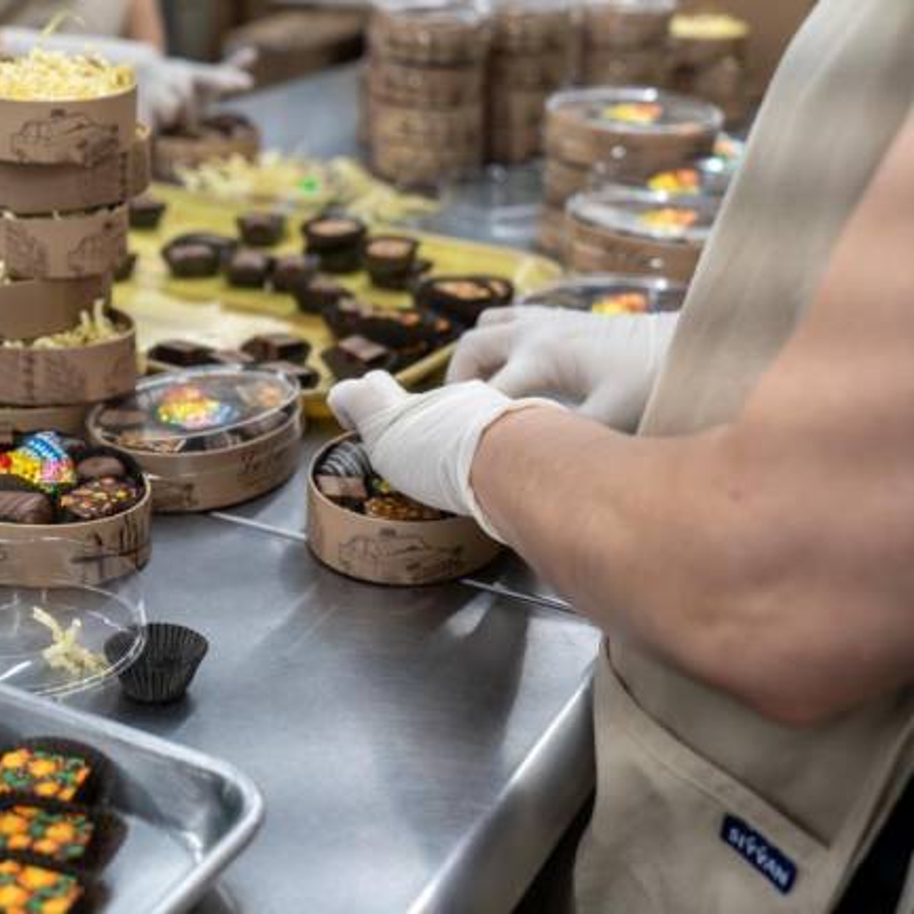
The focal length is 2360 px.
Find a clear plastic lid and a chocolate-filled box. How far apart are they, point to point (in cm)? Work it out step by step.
Clear plastic lid: at (24, 633), depth ≈ 101.6 cm
Chocolate-filled box: at (208, 434), depth ≈ 113.2 cm
Offset across the image ≈ 11.7 cm
Depth offset = 113.2 − 101.6 = 11.6 cm
Straight-line distance = √(offset across the image² + depth offset²) = √(11.7² + 11.6²) = 16.5 cm
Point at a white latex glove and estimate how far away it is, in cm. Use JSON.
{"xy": [151, 68], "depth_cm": 160.1}
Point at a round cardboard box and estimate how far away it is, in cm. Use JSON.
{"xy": [28, 180], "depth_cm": 111.6}
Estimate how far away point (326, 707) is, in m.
0.982
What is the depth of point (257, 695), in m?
0.990
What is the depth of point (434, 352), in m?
1.283
